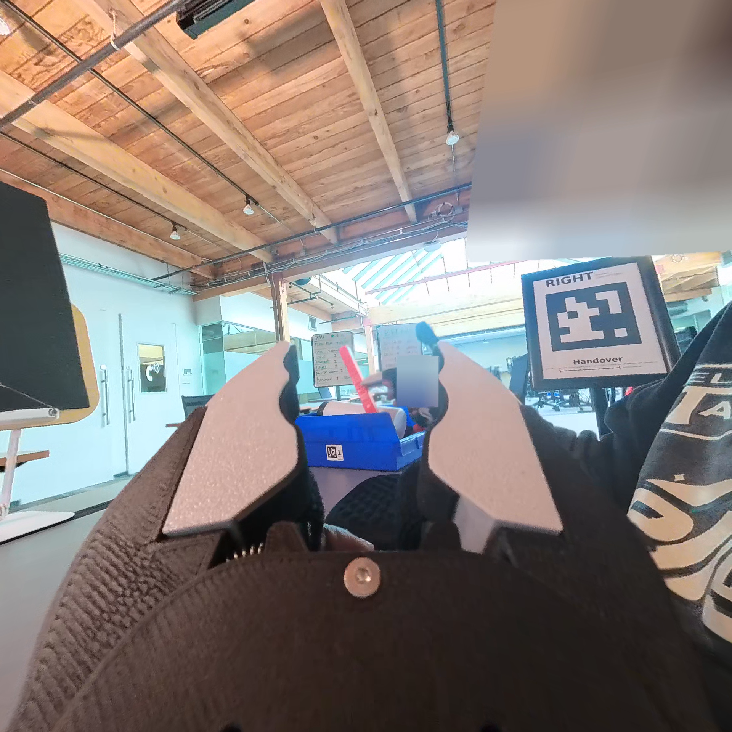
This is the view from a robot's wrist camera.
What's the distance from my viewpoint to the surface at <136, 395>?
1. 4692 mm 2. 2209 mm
1
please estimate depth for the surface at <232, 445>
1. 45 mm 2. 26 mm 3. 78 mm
3
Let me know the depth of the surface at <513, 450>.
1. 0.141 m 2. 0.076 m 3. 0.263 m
2
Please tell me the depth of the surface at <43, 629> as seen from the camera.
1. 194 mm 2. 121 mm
1
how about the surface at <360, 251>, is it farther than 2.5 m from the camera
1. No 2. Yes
2
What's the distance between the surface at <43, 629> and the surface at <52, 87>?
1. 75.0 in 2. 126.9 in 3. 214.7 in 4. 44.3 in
2
